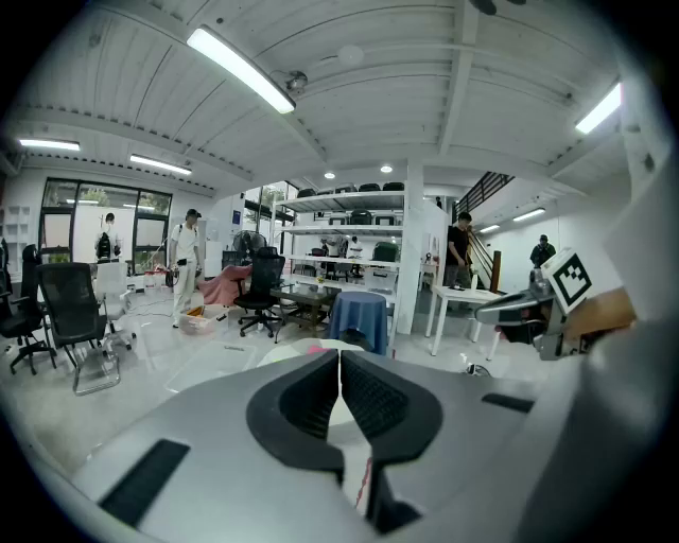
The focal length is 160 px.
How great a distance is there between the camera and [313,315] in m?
1.574

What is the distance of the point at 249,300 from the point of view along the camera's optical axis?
1852mm

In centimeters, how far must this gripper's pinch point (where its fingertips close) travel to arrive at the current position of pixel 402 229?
187.9

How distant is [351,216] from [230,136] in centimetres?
243.5

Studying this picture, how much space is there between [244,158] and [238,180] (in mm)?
1136

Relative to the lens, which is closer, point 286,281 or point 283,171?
point 286,281

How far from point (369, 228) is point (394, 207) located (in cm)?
72.5

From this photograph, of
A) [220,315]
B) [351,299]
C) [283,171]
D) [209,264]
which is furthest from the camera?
[209,264]

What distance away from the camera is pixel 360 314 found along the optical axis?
1.394m

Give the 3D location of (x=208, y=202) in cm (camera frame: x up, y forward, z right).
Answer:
(210.4, 392.8, -403.1)

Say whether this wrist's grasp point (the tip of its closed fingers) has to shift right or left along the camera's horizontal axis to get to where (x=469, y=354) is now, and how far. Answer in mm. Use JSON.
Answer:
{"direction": "right", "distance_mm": 1660}

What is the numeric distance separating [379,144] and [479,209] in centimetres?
474.2

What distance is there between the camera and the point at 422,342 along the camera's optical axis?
199.1 centimetres

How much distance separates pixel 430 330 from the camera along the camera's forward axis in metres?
2.071

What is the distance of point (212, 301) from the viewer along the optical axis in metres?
1.976

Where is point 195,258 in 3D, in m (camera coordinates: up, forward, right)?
(0.181, 1.990, -2.212)

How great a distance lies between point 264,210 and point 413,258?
260.25 inches

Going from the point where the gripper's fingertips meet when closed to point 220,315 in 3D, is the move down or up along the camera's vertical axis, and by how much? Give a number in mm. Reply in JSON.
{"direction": "down", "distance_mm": 508}

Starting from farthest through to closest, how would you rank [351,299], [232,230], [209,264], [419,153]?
[232,230] → [209,264] → [419,153] → [351,299]

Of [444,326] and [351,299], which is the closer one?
[351,299]

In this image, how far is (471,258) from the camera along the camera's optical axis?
470.6 cm

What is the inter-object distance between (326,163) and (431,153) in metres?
1.773

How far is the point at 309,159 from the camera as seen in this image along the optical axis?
267.7cm

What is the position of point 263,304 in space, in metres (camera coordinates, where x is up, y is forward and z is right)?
(-0.419, 1.793, -0.901)

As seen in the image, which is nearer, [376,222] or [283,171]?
[376,222]

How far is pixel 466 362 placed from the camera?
1.447 metres

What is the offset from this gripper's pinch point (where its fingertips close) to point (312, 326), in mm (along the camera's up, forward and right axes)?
(-532, 1494, -285)
